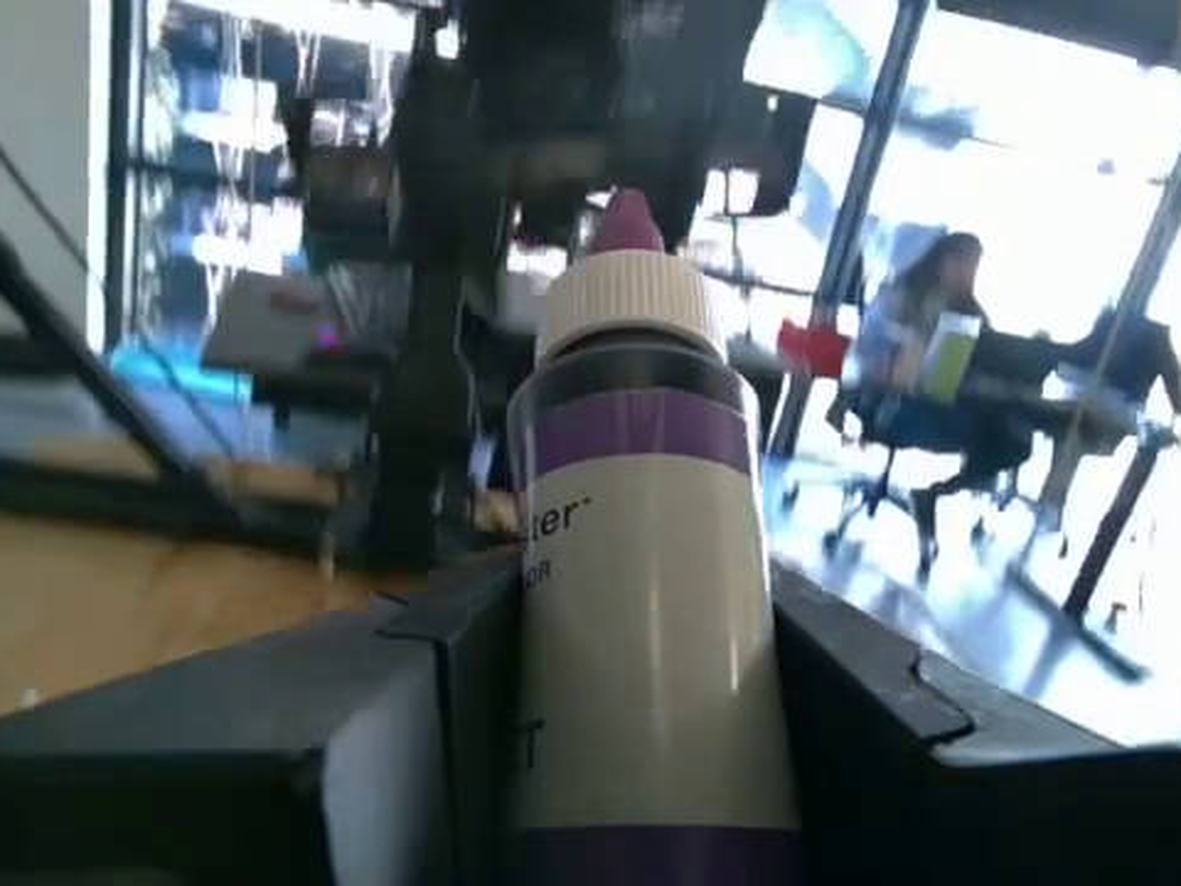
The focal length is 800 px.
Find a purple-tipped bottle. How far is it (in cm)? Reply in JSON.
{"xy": [658, 803], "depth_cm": 7.5}
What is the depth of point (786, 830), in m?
0.077
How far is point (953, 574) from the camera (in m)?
3.122
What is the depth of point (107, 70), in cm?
304.7
